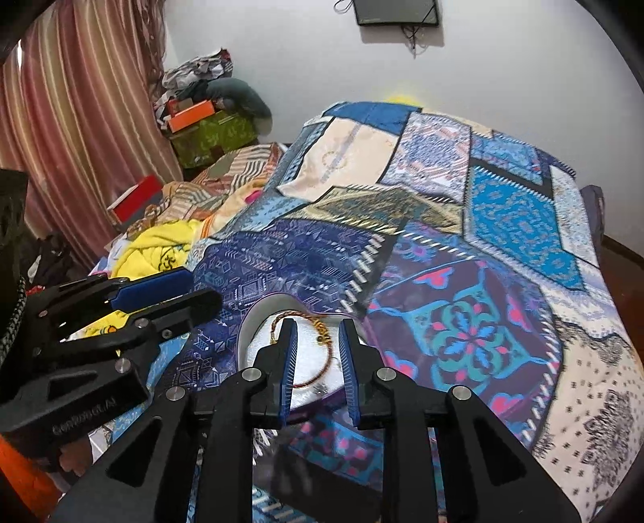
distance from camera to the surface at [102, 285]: 114 mm
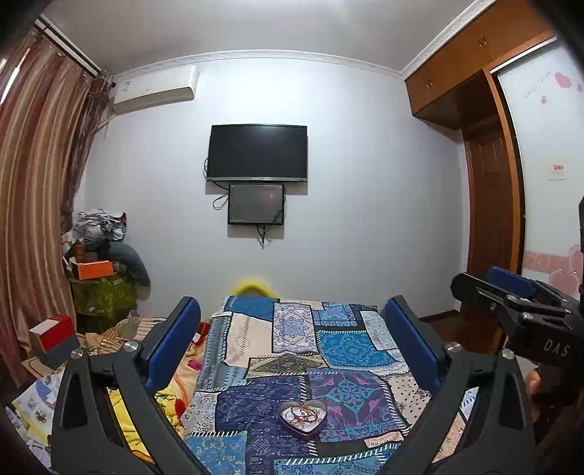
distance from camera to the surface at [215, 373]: 505 mm
